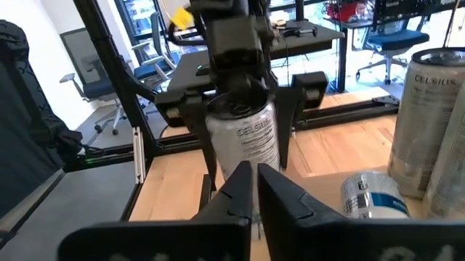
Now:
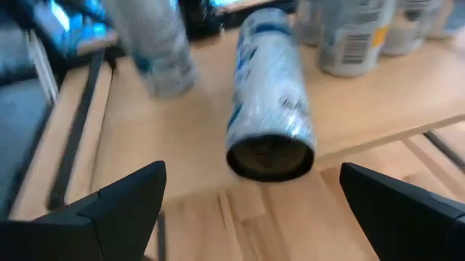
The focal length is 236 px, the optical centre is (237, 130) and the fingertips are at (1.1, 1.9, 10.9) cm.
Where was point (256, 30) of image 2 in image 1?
[373, 200]
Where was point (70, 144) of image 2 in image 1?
out of view
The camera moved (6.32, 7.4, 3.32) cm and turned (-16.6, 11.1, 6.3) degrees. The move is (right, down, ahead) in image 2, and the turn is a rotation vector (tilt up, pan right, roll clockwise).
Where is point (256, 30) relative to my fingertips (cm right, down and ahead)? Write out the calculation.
In image 1: (373, 200)
Lens distortion: small
Without the rotation = (373, 200) rotated by (16.6, -11.1, -6.3) degrees = (317, 116)
Disparity in y = 116 - 30 = 86 px
Pixels from centre = 116 - 130 = -14 px
Depth = (focal length × move down - pixels from centre × move ahead) / disparity = (236 × 7.4 - (-14) × 3.32) / 86 = (1746.4 - (-46.48)) / 86 = 1792.88 / 86 = 20.8 cm
Right of the camera = (x - centre x) × depth / focal length = (256 - 237) × 20.8 / 236 = 1.7 cm
Down from the camera = (y - centre y) × depth / focal length = (30 - 130) × 20.8 / 236 = -8.8 cm
Offset = (right, down, depth) - fingertips = (1.7, -8.8, 20.8) - (1.1, 1.9, 10.9) = (0.6, -10.7, 9.9) cm
Would the fingertips close on that exact spot? no
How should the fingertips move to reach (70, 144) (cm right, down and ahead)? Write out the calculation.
In image 1: out of view, so can't triangulate
Depth by eye ≈ 17.3 cm
Right of the camera ≈ -12.4 cm
Down from the camera ≈ 1.1 cm
Offset = (right, down, depth) - fingertips = (-12.4, 1.1, 17.3) - (1.1, 1.9, 10.9) = (-13.5, -0.8, 6.4) cm
Would the fingertips close on that exact spot? no
